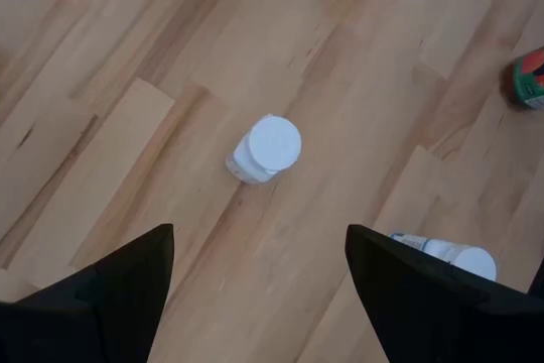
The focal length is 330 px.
* **three-part fingertip move to the green-and-orange labelled bottle at [527, 84] (millimeters; count right and down and forward as positive):** [290, -39, 252]
* **gripper lateral delta to the white bottle at [265, 155] (millimeters; count right as positive):** 11
* **lens-to-white bottle at [265, 155] distance (millimeters):** 232
